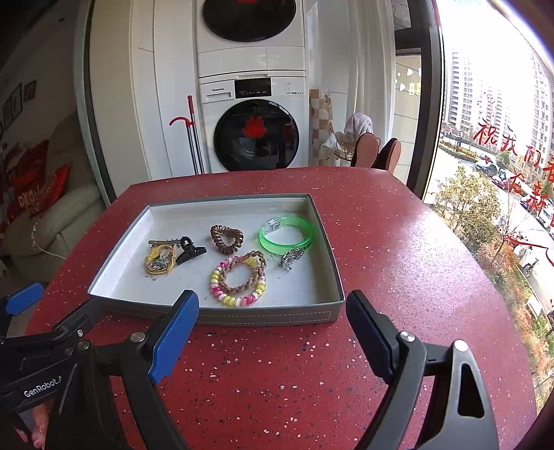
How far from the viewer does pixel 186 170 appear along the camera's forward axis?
1230mm

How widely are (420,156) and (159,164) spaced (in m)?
1.362

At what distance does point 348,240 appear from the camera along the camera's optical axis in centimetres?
29.7

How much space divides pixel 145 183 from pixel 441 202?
8.032 ft

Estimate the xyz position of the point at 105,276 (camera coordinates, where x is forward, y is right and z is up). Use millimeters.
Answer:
(218, -220, -54)

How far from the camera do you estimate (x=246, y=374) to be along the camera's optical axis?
15.8cm

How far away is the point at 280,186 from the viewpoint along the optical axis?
1.457 ft

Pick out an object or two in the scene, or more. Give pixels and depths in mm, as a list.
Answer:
- tray (270, 317): 183 mm

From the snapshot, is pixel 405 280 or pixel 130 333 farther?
pixel 405 280

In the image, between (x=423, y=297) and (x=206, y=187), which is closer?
(x=423, y=297)

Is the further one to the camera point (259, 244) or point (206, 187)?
point (206, 187)

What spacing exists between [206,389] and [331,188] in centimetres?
41.2

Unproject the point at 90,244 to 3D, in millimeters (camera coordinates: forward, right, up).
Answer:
(316, -364, -16)

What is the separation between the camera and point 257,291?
22.0cm

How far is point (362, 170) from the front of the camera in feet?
1.687

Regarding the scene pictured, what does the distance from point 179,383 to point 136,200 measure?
45.2cm

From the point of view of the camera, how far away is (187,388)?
14.3cm

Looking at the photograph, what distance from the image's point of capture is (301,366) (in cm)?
16.3
